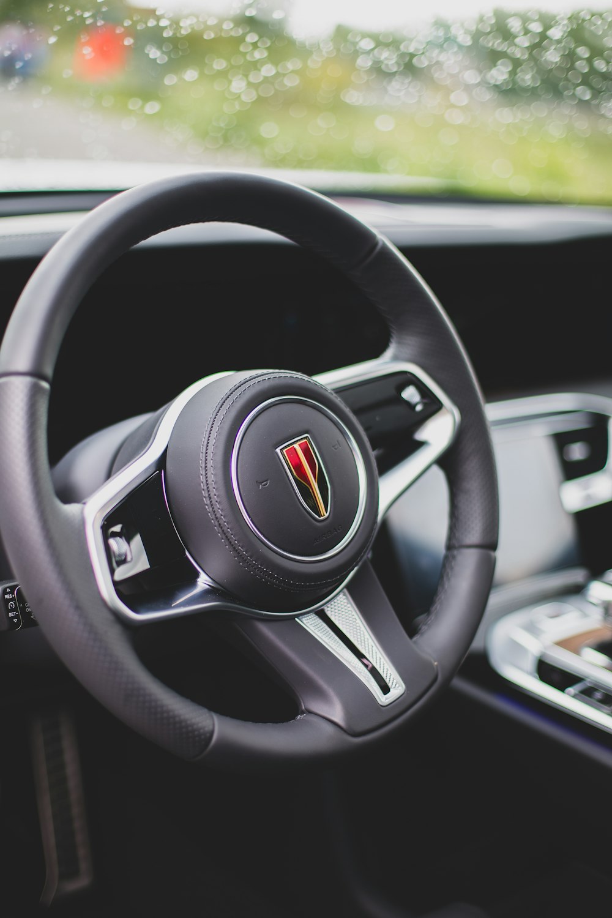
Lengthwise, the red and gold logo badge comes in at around 0.059 m.
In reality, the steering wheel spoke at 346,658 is 0.146 m wide.
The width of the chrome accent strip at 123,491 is 0.087 m.
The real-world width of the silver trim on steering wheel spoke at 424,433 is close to 0.083 m.
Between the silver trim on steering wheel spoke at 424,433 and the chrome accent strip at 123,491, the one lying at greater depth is the silver trim on steering wheel spoke.
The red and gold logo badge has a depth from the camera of 0.875 m.
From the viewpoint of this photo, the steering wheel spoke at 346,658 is 0.908 m away.
